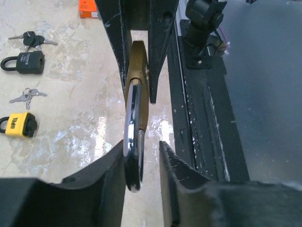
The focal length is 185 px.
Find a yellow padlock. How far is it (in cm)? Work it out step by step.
Location: (18, 125)
Edges: (18, 113), (18, 136)
Size in pixels = 136 - 113 = 23 px
True size ≈ 4.6 cm
Distance = focal length · true size / size in pixels = 185 · 4.6 / 23 = 37.0 cm
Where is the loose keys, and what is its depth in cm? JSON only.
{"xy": [27, 96], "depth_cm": 40.1}
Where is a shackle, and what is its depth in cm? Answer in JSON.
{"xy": [133, 137], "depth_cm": 10.2}
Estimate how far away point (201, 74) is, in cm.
49.1
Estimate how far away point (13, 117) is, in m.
0.349
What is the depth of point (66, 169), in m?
0.344
